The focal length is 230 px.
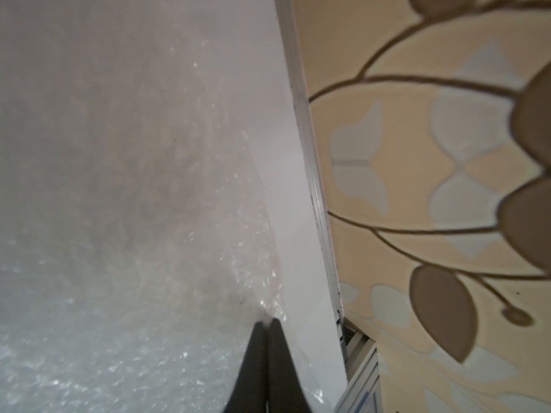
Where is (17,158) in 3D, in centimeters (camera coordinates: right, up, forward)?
(-9.2, 1.6, 7.7)

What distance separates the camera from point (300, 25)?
0.189m

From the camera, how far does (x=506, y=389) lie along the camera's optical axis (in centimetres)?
22.7

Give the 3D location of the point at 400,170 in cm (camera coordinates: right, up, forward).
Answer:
(10.4, 2.8, 20.0)

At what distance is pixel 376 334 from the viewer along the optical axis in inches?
12.51

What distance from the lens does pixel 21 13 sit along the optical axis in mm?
74

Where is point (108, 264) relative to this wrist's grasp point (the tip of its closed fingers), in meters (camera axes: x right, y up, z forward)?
(-0.074, 0.024, 0.009)

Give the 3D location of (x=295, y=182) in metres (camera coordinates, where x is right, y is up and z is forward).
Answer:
(0.016, 0.019, 0.191)

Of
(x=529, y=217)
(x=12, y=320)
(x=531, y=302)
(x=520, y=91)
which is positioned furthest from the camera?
(x=531, y=302)

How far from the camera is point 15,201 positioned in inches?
3.07

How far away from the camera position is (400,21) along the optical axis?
0.503ft

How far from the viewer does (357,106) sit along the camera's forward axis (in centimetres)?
19.6

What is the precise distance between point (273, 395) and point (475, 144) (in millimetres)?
184

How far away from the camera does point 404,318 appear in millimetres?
274

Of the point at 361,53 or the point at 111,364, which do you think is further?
the point at 361,53

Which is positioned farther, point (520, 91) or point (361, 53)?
point (361, 53)

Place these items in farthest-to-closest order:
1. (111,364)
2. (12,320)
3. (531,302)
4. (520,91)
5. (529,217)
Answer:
(531,302) → (529,217) → (520,91) → (111,364) → (12,320)

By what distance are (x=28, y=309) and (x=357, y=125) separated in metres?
0.230

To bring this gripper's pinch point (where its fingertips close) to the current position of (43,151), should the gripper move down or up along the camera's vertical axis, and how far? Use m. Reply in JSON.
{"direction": "up", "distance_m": 0.069}

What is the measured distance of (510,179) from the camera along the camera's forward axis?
157 millimetres

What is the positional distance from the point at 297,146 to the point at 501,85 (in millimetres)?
122

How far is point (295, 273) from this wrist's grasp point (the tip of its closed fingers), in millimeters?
112

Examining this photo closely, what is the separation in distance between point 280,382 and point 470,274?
210 mm

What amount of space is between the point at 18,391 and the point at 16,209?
6.8cm

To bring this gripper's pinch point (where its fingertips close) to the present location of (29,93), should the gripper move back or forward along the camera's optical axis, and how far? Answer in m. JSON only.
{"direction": "back", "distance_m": 0.019}

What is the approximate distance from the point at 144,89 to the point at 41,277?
0.084m
